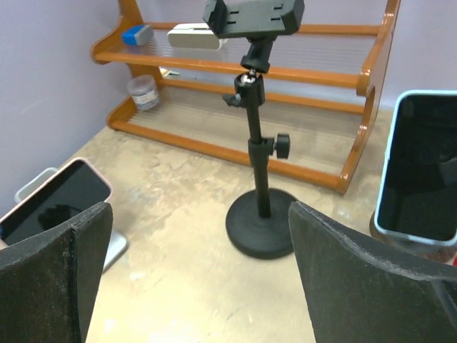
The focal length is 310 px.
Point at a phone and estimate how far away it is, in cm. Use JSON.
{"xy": [440, 121], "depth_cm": 29.2}
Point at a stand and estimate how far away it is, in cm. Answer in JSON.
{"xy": [257, 214], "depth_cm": 42.5}
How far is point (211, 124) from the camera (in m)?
0.619
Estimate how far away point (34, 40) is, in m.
0.542
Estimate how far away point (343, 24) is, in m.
0.450
